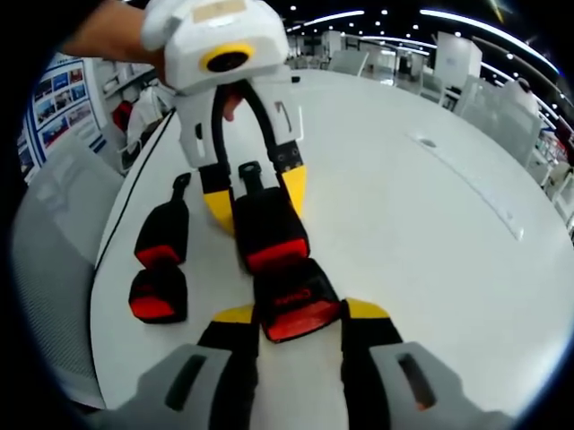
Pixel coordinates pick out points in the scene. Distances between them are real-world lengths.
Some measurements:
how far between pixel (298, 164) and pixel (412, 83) 5.356 metres
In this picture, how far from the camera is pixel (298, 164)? 0.154 metres
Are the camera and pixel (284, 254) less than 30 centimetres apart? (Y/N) Y
